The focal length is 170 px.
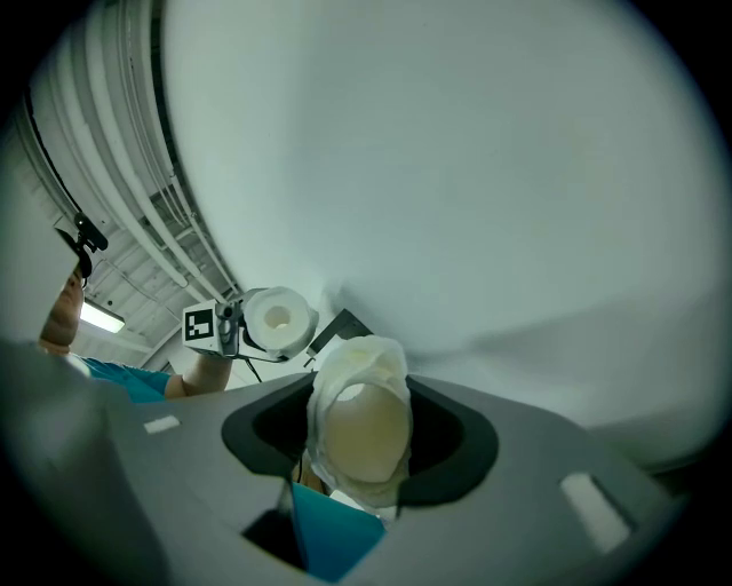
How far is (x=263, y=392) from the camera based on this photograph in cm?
7.2

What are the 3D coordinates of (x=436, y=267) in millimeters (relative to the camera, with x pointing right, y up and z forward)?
(64, 21, 148)

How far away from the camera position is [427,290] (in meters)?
0.171

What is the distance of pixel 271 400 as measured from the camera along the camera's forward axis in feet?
0.219

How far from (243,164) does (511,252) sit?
405 mm

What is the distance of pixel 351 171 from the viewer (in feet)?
0.453

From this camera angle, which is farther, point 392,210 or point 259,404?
point 392,210

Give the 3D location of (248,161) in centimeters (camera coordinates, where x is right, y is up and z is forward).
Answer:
(-19.6, 21.7, 22.0)

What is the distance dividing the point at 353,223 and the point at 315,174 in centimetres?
7.1

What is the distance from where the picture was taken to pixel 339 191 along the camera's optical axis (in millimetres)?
161

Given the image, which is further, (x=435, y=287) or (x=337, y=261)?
(x=337, y=261)

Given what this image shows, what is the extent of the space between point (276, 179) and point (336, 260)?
0.491ft

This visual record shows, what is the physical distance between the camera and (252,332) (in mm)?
247

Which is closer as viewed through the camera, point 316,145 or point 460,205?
point 460,205

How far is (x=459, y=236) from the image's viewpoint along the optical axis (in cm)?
11.8

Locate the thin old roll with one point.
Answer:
(364, 430)

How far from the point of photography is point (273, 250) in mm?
376

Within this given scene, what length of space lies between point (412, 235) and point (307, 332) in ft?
0.713
